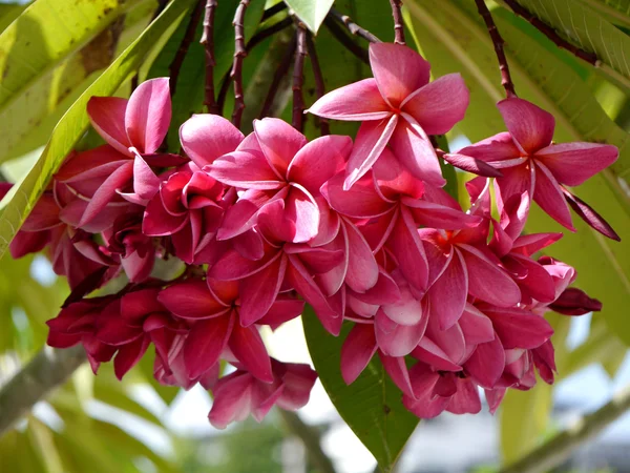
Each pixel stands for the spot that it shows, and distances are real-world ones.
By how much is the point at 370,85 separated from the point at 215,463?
56.4 feet

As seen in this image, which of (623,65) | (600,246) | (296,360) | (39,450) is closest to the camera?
(623,65)

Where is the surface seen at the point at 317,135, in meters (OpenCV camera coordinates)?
(0.00, -0.11, 0.86)

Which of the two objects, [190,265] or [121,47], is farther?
[121,47]

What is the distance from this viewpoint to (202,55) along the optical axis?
2.69 feet

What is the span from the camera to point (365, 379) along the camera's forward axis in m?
0.73

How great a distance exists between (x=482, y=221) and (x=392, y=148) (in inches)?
3.2

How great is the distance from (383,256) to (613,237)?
148mm

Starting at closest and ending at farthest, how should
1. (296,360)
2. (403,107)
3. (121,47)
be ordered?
1. (403,107)
2. (121,47)
3. (296,360)

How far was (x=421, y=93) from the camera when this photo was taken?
49 cm

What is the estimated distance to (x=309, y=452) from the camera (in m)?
1.34

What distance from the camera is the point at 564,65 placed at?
761mm

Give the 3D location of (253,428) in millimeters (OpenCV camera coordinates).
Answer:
(-1183, 3692, 15539)

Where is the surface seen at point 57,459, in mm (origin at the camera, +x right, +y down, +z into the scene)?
(-579, 501, 1812)

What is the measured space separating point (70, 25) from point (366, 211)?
0.37 meters

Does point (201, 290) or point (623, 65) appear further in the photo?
point (623, 65)

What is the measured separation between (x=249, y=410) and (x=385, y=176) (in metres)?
0.25

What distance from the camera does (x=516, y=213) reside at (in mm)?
517

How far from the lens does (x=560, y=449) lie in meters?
1.22

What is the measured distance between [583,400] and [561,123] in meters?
8.28

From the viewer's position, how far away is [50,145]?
0.57 m

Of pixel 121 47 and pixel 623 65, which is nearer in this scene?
pixel 623 65

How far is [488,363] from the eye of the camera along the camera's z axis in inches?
22.1
